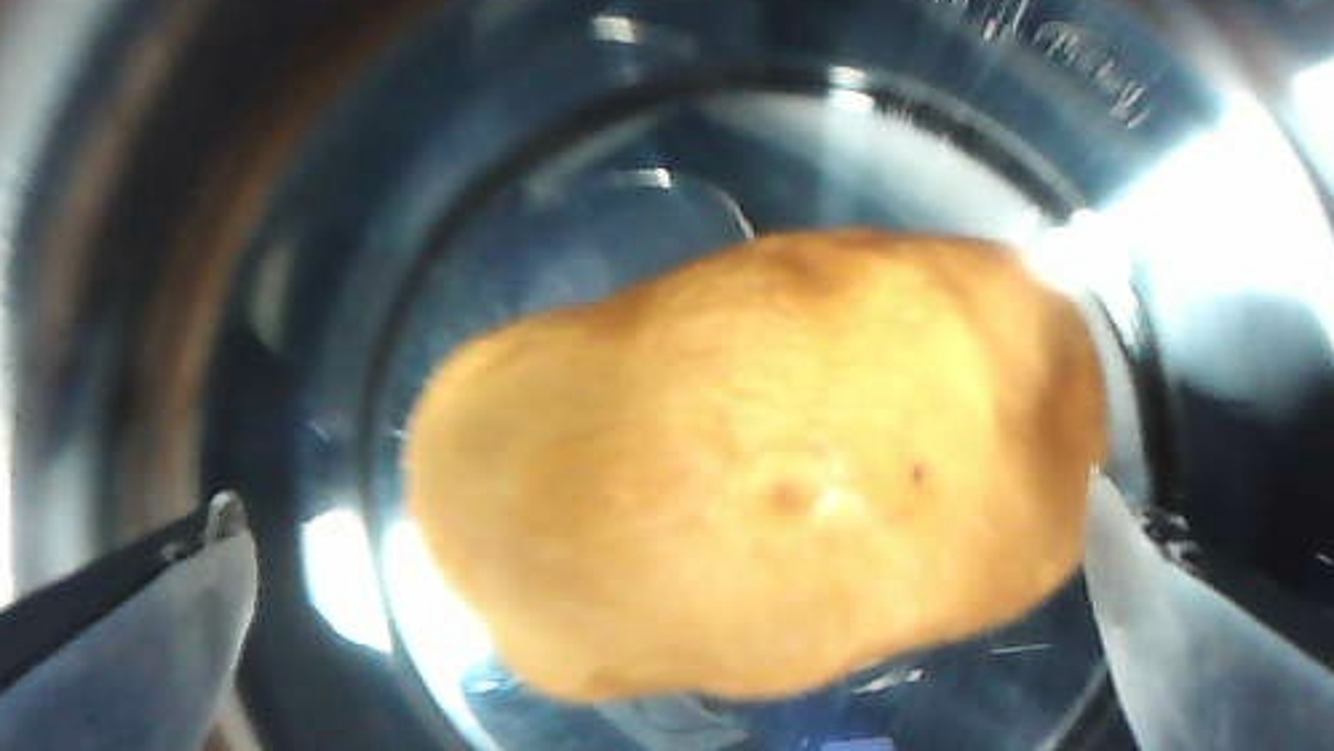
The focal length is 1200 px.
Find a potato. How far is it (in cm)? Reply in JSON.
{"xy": [763, 461], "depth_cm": 14.2}
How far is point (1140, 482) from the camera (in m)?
0.21
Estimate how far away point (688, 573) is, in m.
0.14
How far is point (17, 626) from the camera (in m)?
0.10
